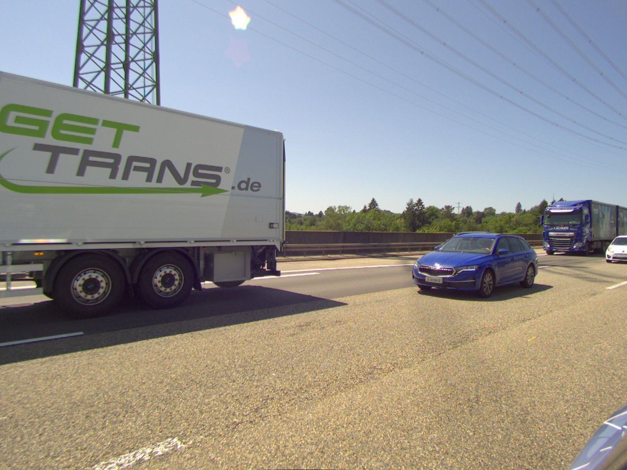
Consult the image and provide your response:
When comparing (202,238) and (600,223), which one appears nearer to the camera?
(202,238)

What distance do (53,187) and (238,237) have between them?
3406 mm

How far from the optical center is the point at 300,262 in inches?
703

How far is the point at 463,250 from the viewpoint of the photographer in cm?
996

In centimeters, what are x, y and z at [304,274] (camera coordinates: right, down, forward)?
(-32, 127, 1305)

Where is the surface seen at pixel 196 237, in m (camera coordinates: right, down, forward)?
(-2.27, 0.06, 7.53)

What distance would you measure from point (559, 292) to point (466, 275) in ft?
9.78

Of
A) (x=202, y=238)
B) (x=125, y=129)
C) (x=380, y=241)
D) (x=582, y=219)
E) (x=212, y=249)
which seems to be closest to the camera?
(x=125, y=129)

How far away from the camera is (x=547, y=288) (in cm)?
1058

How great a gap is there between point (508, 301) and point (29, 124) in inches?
371

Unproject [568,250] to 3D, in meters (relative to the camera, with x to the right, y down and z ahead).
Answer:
(18.10, 1.05, 28.11)

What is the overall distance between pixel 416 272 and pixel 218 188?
5.19m

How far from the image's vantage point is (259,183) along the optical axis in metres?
8.50

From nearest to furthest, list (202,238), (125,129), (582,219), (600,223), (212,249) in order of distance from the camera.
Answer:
(125,129) → (202,238) → (212,249) → (582,219) → (600,223)

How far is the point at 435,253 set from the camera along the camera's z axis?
9782 millimetres

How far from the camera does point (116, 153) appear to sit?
6518 mm

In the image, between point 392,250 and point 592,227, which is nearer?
point 392,250

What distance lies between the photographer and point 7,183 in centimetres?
551

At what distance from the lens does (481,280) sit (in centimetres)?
883

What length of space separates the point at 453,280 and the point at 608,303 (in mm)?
3147

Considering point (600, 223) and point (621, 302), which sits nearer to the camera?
point (621, 302)

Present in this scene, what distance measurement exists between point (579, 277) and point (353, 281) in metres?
8.04

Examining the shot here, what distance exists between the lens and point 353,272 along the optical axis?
45.9ft
